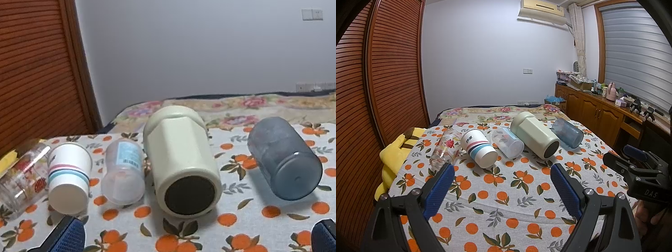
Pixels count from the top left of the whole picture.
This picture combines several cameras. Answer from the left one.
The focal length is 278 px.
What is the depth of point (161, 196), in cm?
27.1
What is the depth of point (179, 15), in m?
2.04
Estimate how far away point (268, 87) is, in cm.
219.5
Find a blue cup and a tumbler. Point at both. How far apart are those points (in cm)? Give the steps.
Blue cup: pixel (285, 157), depth ≈ 28.2 cm
Tumbler: pixel (183, 166), depth ≈ 26.6 cm
Offset across the image ≈ 10.6 cm
Depth offset = 28.2 - 26.6 = 1.6 cm
Straight-line distance = sqrt(offset across the image^2 + depth offset^2) = sqrt(10.6^2 + 1.6^2) = 10.7 cm
